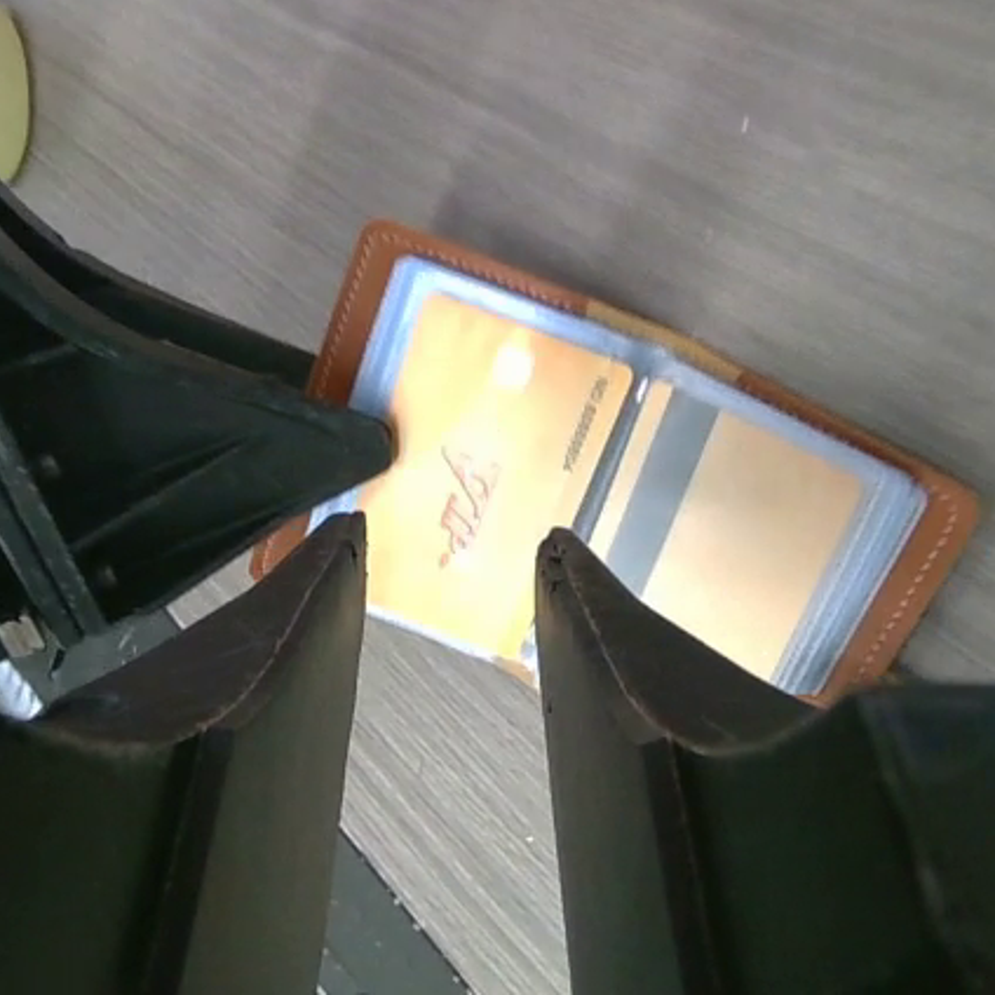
[request] Seen through the front of a slide of this image, which side holds the leather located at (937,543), right or left?
Options: right | left
[reply] right
[request] Would the claim 'the leather sits to the left of the tan credit card located at (503,409) from the camera's view' be a mistake?
Options: yes | no
[reply] yes
